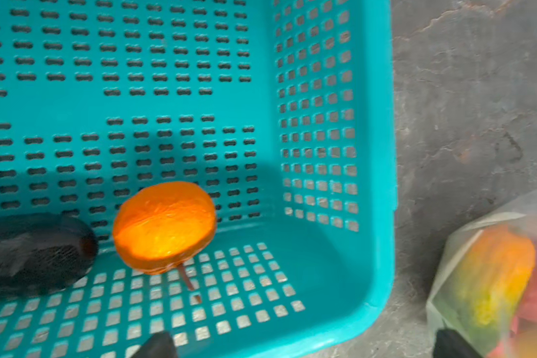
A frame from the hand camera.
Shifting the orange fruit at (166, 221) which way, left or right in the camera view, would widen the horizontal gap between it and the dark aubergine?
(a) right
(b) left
(a) right
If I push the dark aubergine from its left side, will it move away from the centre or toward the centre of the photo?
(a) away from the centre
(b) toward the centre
(b) toward the centre
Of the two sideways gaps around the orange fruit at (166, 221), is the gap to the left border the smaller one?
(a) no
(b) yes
(b) yes
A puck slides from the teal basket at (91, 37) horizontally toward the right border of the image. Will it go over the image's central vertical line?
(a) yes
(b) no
(a) yes
